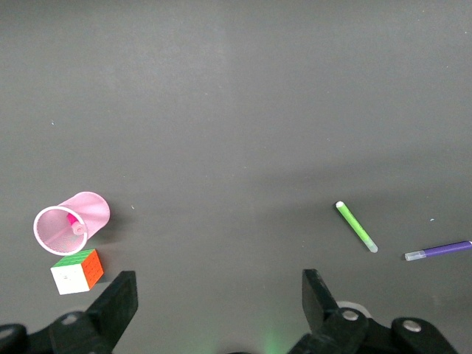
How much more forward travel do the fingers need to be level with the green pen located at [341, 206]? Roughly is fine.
about 15 in
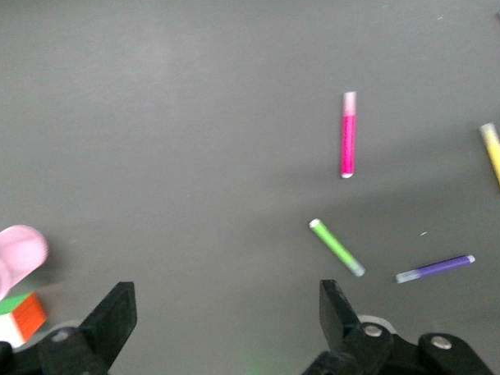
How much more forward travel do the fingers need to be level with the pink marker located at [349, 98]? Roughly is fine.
about 13 in
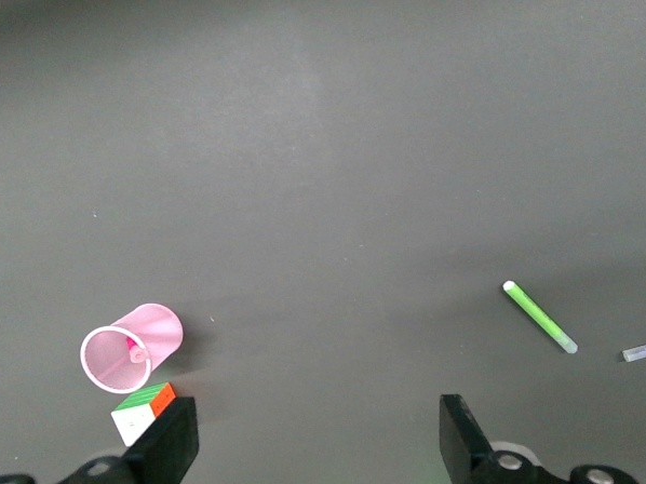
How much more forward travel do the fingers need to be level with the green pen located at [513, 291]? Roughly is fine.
about 15 in
